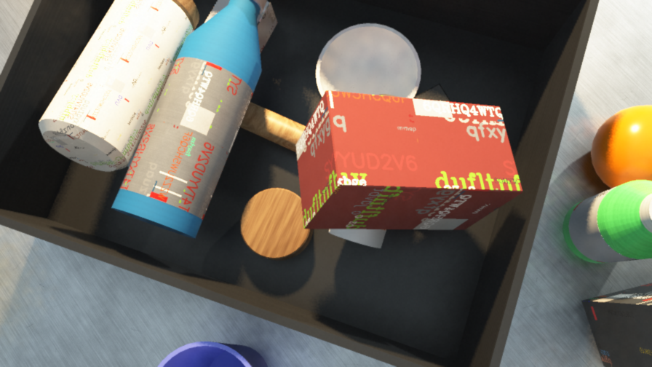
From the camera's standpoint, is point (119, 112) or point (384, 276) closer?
point (119, 112)

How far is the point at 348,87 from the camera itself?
50.1cm

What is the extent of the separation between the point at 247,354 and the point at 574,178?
31.4 cm

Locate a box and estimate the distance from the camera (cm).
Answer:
(402, 163), 33.5 cm

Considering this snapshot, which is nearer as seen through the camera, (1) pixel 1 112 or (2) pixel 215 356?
(1) pixel 1 112

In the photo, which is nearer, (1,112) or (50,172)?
(1,112)

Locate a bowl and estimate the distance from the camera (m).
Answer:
[369, 62], 0.503 m

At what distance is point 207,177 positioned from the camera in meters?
0.406

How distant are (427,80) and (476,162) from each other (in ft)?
0.549

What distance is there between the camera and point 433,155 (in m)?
0.345

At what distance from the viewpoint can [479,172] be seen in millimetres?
351

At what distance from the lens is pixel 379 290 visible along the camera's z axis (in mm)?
468

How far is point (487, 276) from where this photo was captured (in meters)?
0.430

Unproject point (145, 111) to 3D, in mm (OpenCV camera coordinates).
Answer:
(-136, -55, 409)

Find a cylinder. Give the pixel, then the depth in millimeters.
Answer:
(275, 224), 460 millimeters

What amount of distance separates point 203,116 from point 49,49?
151mm

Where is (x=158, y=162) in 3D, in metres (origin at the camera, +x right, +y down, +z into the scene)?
(-0.120, -0.015, 0.390)

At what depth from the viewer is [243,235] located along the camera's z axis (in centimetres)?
46.0

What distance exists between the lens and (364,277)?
47.1 centimetres

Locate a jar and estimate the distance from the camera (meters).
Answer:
[118,82], 0.391 meters

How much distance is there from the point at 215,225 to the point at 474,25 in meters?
0.297
